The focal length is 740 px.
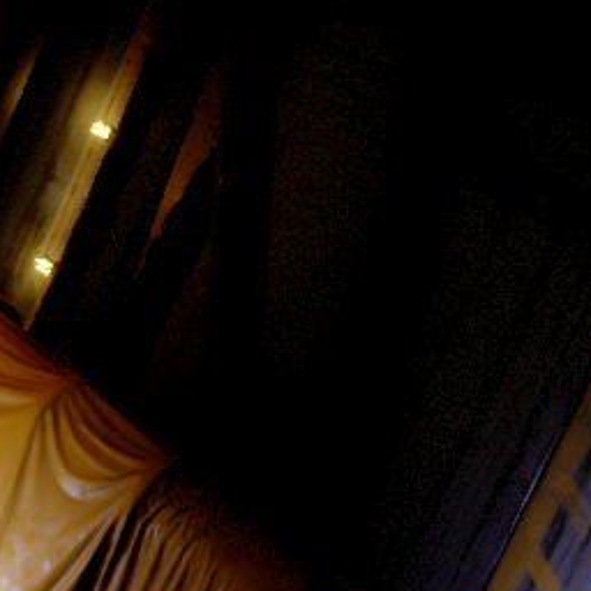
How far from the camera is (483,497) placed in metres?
5.05

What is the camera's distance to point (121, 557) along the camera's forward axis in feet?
16.6

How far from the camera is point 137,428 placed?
208 inches

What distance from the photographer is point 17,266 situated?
296 inches

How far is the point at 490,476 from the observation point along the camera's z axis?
5022 mm

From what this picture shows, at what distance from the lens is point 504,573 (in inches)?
196

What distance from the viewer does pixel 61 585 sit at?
17.4ft

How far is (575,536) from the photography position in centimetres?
472

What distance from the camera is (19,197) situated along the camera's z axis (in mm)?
7543
